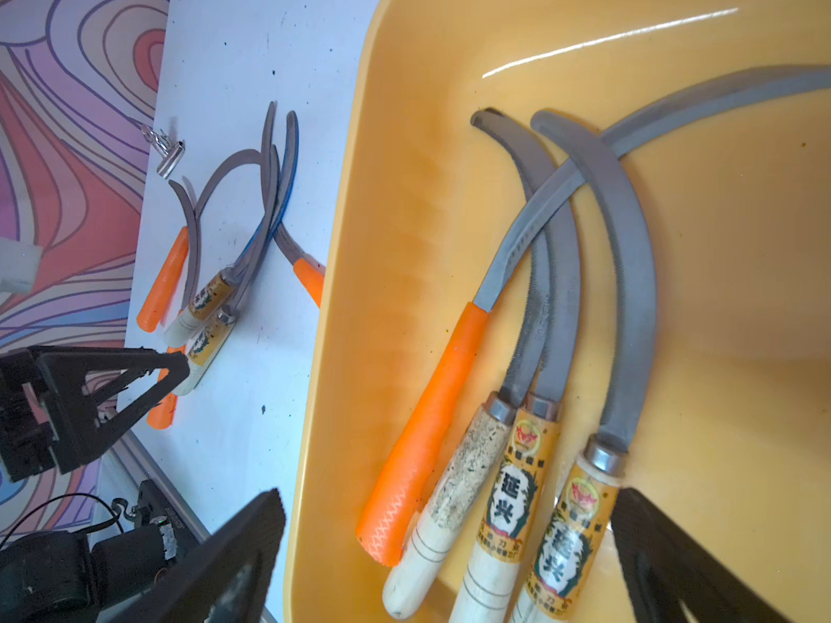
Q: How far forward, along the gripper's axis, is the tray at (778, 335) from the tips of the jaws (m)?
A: Still 0.057m.
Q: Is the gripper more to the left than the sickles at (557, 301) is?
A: Yes.
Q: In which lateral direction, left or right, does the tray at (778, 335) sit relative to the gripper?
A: I'm going with right.
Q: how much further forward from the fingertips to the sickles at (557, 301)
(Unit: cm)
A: 9.5cm along the approach axis.
